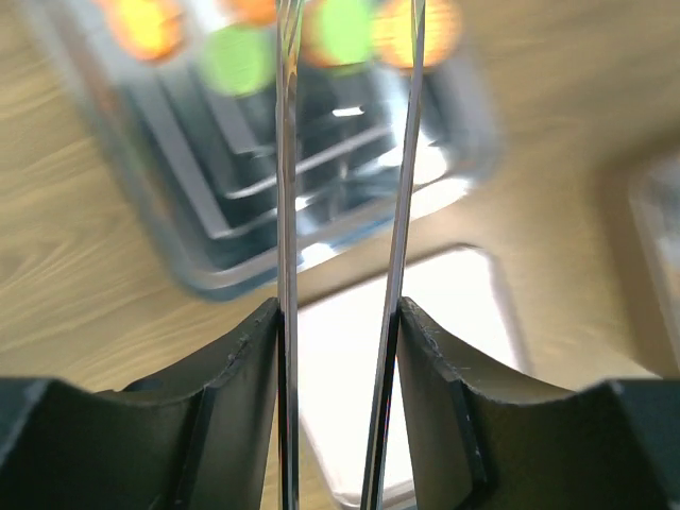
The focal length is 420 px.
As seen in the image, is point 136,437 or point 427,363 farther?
point 427,363

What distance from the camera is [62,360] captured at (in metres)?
0.310

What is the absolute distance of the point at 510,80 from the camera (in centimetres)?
31.0

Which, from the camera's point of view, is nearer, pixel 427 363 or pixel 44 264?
pixel 427 363

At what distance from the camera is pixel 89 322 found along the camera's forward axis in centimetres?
30.8

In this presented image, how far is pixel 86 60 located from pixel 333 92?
16.9 cm

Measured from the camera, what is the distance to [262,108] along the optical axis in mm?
297

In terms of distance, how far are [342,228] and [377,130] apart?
7.7 centimetres

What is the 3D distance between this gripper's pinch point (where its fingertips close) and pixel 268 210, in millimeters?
175

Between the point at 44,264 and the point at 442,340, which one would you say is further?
the point at 44,264

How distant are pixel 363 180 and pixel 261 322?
0.210 m

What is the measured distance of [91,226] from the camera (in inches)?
11.75

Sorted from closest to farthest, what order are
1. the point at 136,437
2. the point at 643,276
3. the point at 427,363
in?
the point at 136,437 < the point at 427,363 < the point at 643,276

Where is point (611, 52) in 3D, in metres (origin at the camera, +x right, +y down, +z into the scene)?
(0.204, -0.157, 0.314)

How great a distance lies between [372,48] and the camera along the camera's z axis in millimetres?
285

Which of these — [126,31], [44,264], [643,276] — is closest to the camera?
[126,31]

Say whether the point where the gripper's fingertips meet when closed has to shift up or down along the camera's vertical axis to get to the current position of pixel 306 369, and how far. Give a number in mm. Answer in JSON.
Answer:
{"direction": "down", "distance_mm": 70}

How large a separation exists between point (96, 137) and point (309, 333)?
0.685 feet

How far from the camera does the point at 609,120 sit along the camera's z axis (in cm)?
32.1

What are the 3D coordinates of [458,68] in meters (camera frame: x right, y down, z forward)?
(0.085, -0.140, 0.304)

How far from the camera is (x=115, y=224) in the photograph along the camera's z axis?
300mm

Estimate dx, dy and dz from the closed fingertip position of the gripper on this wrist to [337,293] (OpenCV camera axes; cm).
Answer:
(-0.3, 1.0, 17.2)

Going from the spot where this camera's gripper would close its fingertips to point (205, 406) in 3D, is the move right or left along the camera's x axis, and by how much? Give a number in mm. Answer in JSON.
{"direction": "left", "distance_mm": 21}

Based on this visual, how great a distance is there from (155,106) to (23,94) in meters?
0.088

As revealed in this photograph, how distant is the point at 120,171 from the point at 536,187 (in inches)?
12.21

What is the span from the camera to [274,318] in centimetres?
13.0

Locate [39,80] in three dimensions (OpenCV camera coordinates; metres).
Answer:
(-0.209, -0.122, 0.282)
